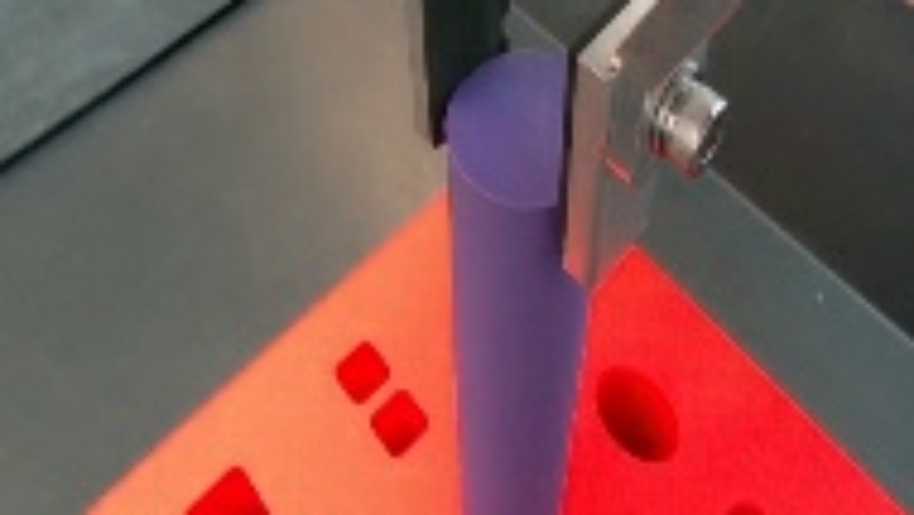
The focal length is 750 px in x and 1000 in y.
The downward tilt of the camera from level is 49°.
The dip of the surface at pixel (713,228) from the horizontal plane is 0°.
